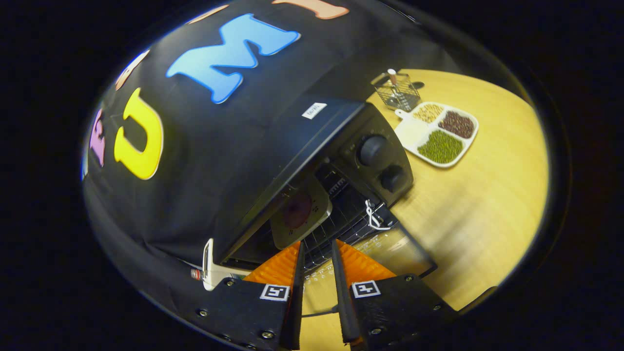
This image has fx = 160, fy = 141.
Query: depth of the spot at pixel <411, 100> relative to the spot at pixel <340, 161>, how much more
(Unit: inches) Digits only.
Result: 4.8
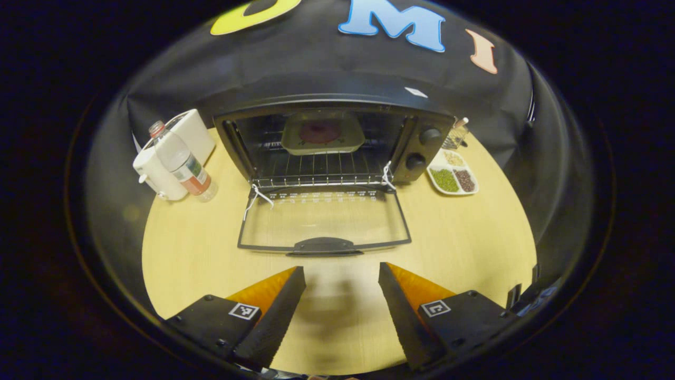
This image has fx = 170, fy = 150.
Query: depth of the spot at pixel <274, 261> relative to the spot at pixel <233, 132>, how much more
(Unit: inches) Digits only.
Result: 2.0
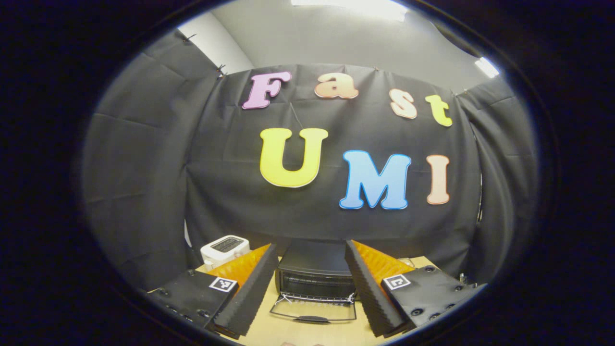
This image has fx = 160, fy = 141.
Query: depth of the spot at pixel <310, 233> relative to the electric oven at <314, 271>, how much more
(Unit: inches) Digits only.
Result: 12.8
